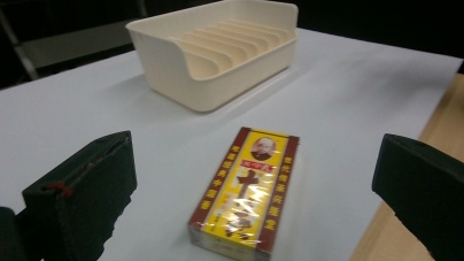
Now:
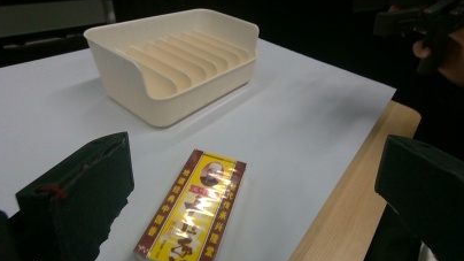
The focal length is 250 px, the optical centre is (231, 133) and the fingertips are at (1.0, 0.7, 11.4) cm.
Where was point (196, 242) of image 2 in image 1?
[255, 214]
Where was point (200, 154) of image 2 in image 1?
[248, 131]
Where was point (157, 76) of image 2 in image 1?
[198, 58]
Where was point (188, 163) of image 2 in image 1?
[237, 140]
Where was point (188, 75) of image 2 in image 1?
[230, 55]
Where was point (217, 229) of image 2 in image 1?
[276, 201]
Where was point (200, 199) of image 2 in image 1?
[253, 173]
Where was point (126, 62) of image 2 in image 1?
[168, 43]
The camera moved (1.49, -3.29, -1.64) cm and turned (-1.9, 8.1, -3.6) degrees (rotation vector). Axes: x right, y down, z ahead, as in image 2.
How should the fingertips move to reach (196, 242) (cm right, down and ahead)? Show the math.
In image 1: (255, 214)
Lens distortion: small
Without the rotation = (255, 214) rotated by (1.9, -8.1, 3.6) degrees = (215, 205)
Parallax in y = 205 − 242 = -37 px
Pixels from centre = 205 − 133 = 72 px
Depth = (focal length × move down − pixels from centre × move ahead) ÷ parallax = (250 × (-3.29) − 72 × (-1.64)) ÷ (-37) = (-822.5 − (-118.08)) ÷ (-37) = -704.42 ÷ (-37) = 19.0 cm
Right of the camera = (x − centre x) × depth ÷ focal length = (196 − 231) × 19.0 ÷ 250 = -2.7 cm
Down from the camera = (y − centre y) × depth ÷ focal length = (242 − 133) × 19.0 ÷ 250 = 8.3 cm
From the fingertips = (right, down, depth) − fingertips = (-2.7, 8.3, 19.0) − (1.0, 0.7, 11.4) = (-3.7, 7.6, 7.6) cm
Between the fingers? no
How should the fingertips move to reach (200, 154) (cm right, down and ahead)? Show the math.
In image 1: (248, 131)
Lens distortion: small
Without the rotation = (248, 131) rotated by (1.9, -8.1, 3.6) degrees = (213, 123)
Parallax in y = 123 − 154 = -31 px
Pixels from centre = 123 − 133 = -10 px
Depth = (focal length × move down − pixels from centre × move ahead) ÷ parallax = (250 × (-3.29) − (-10) × (-1.64)) ÷ (-31) = (-822.5 − 16.4) ÷ (-31) = -838.9 ÷ (-31) = 27.1 cm
Right of the camera = (x − centre x) × depth ÷ focal length = (200 − 231) × 27.1 ÷ 250 = -3.4 cm
Down from the camera = (y − centre y) × depth ÷ focal length = (154 − 133) × 27.1 ÷ 250 = 2.3 cm
From the fingertips = (right, down, depth) − fingertips = (-3.4, 2.3, 27.1) − (1.0, 0.7, 11.4) = (-4.4, 1.6, 15.7) cm
Between the fingers? no
